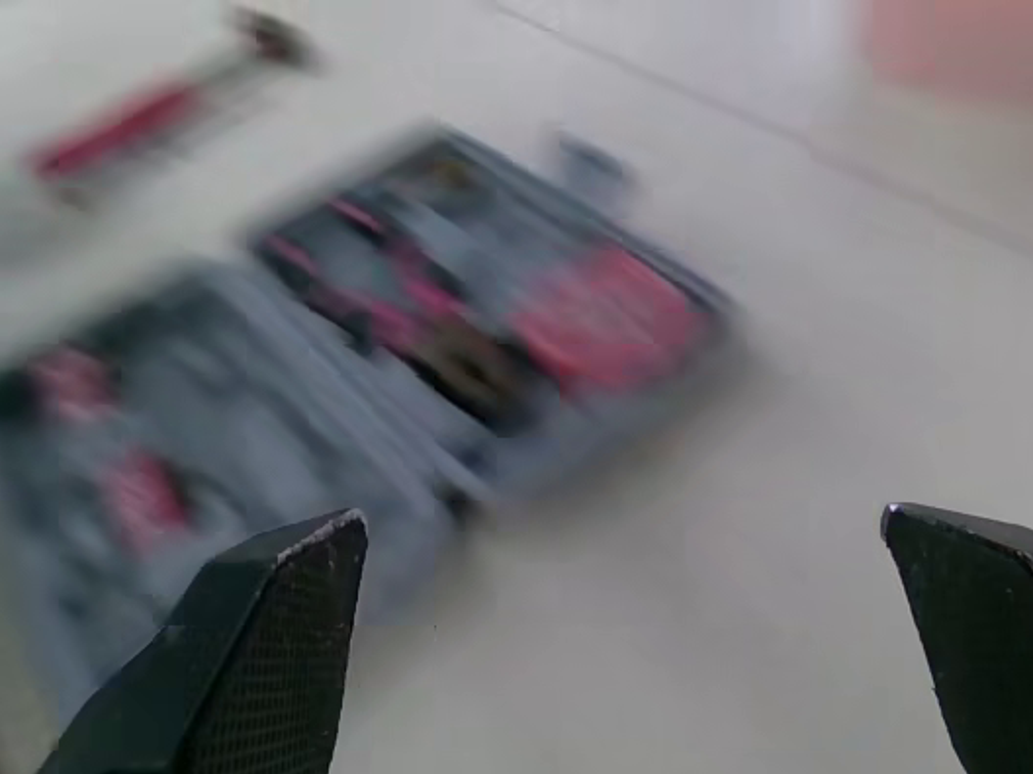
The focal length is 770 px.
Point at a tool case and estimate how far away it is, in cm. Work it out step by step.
Location: (427, 343)
Edges: (9, 594), (640, 240)
Span in the image = sqrt((640 - 9)^2 + (594 - 240)^2) = 724 px
Physical span: about 25.1 cm
Depth = focal length * physical span / span in the image = 770 * 25.1 / 724 = 26.7 cm
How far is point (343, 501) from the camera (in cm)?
24.1
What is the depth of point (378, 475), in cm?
24.3
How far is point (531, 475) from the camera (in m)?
0.237
